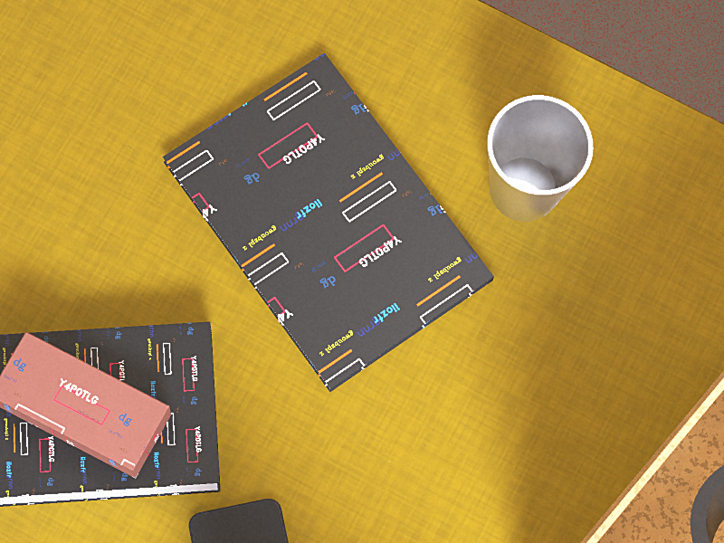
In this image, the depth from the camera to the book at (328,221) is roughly 149 cm.
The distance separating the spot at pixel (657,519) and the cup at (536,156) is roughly 29 cm.
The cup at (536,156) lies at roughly 151 cm from the camera.
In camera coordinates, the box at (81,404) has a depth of 138 cm.
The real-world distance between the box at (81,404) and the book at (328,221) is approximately 24 cm.
